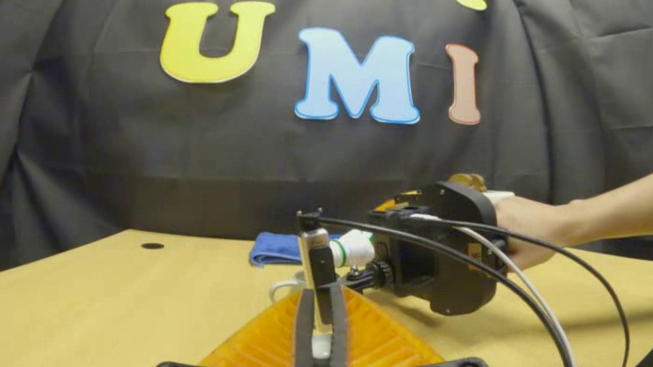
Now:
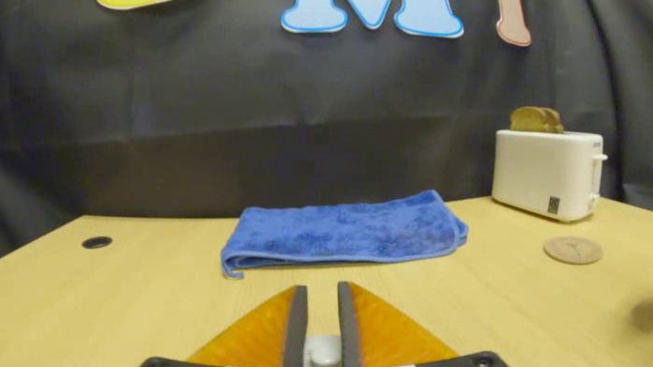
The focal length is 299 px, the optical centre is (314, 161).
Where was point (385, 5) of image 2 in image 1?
[365, 99]
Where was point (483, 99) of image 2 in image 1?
[432, 167]
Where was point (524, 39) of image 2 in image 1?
[473, 119]
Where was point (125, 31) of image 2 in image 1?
[184, 97]
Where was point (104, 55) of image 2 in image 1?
[167, 114]
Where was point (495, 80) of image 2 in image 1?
[444, 153]
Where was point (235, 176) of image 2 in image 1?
[254, 211]
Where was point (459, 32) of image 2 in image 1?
[416, 119]
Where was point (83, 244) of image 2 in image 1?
[140, 246]
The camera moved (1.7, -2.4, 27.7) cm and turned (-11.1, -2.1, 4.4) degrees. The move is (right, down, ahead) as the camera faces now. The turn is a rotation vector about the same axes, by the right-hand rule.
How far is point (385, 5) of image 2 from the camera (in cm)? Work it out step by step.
In image 1: (365, 99)
Lens distortion: too large to triangulate
Depth ≈ 51.1 cm
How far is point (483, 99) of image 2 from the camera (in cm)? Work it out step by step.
In image 1: (432, 167)
Lens distortion: too large to triangulate
Depth ≈ 57.7 cm
